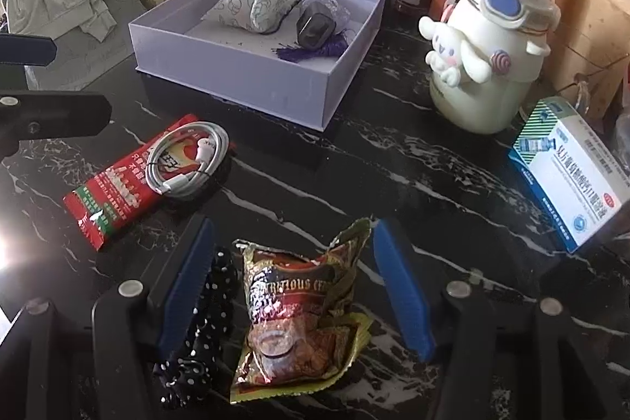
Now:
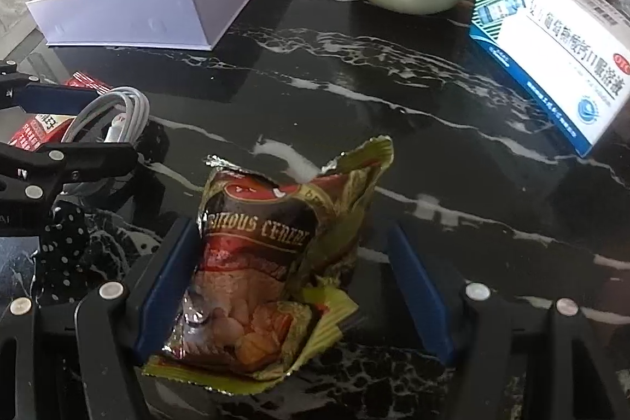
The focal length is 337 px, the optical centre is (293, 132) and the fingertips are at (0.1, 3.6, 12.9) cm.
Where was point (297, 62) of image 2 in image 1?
[392, 158]
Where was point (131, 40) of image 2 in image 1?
[245, 101]
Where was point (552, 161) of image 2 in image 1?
[550, 254]
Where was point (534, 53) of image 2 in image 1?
[553, 181]
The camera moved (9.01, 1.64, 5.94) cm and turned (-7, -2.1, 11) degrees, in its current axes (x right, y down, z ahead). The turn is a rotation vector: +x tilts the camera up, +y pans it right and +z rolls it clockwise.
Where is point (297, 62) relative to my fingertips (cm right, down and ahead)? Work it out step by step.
Same point in image 1: (392, 158)
Lens distortion: small
Without the rotation = (392, 158) rotated by (7, 2.1, -11) degrees = (405, 96)
Disparity in x = 405 - 297 = 108 px
Pixels from centre = 405 - 293 = 112 px
Depth = (focal length × move right - pixels from centre × move ahead) / disparity = (337 × 9.01 - 112 × 5.94) / 108 = (3036.37 - 665.28) / 108 = 2371.09 / 108 = 22.0 cm
Right of the camera = (x - centre x) × depth / focal length = (297 - 293) × 22.0 / 337 = 0.3 cm
Down from the camera = (y - centre y) × depth / focal length = (62 - 132) × 22.0 / 337 = -4.6 cm
Offset = (right, down, depth) - fingertips = (0.3, -4.6, 22.0) - (0.1, 3.6, 12.9) = (0.2, -8.2, 9.1) cm
Is that point where the fingertips would close? no
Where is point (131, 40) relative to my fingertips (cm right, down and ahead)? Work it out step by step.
Same point in image 1: (245, 101)
Lens distortion: too large to triangulate
Depth by eye ≈ 24.7 cm
Right of the camera ≈ -13.3 cm
Down from the camera ≈ -7.7 cm
Offset = (right, down, depth) - fingertips = (-13.3, -7.7, 24.7) - (0.1, 3.6, 12.9) = (-13.4, -11.3, 11.8) cm
Is that point where the fingertips would close? no
